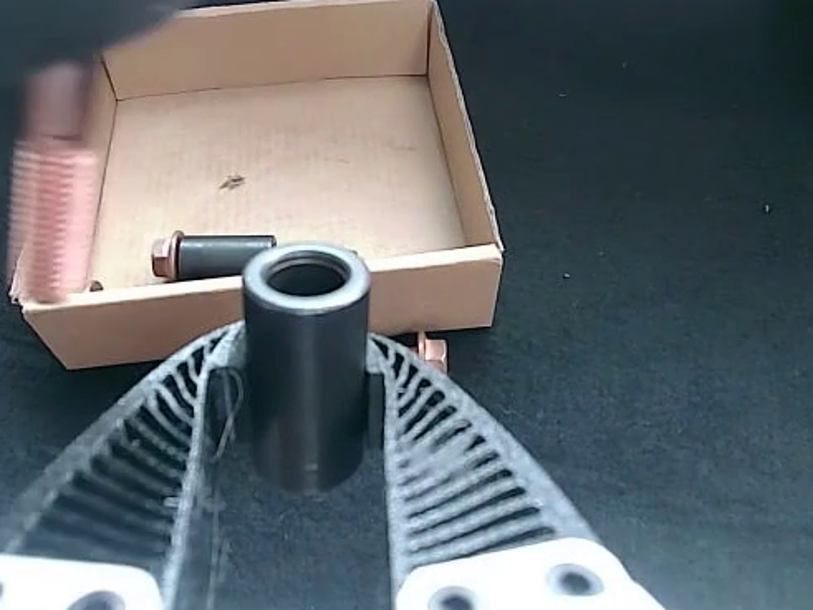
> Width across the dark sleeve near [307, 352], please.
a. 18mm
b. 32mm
a.
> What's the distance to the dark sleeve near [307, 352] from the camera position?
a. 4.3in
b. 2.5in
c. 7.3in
a.
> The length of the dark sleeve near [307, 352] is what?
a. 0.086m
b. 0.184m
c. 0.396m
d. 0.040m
d.
